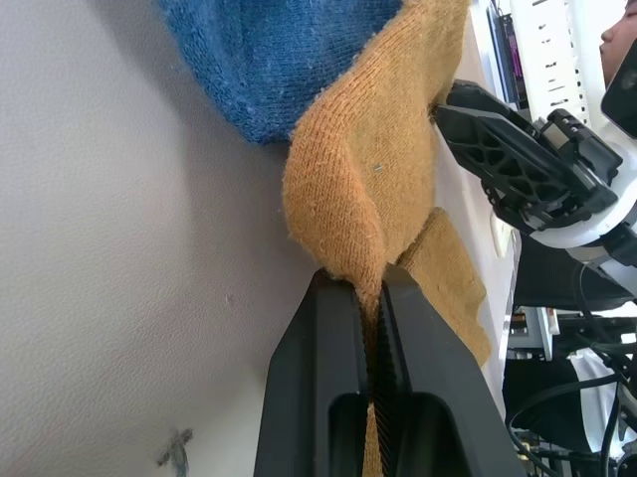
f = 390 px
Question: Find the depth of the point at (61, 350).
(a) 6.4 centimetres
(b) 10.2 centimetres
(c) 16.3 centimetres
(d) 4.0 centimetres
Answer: (a) 6.4 centimetres

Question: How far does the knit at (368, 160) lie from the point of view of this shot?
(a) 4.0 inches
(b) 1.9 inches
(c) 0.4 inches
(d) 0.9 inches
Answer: (a) 4.0 inches

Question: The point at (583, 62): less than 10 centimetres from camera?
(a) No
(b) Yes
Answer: (a) No

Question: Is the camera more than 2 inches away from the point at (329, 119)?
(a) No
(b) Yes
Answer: (b) Yes

